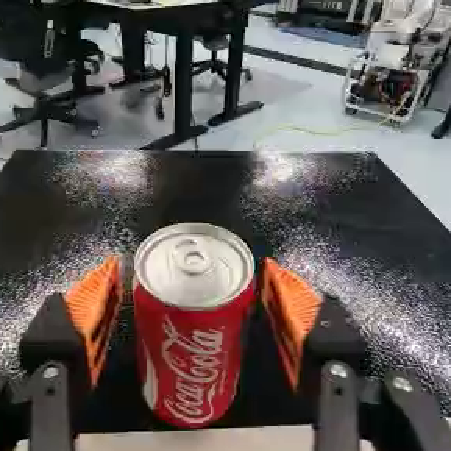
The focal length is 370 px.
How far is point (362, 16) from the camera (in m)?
5.15
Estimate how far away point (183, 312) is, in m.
0.15
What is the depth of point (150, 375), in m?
0.19
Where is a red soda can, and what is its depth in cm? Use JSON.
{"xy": [197, 359], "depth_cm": 16.5}
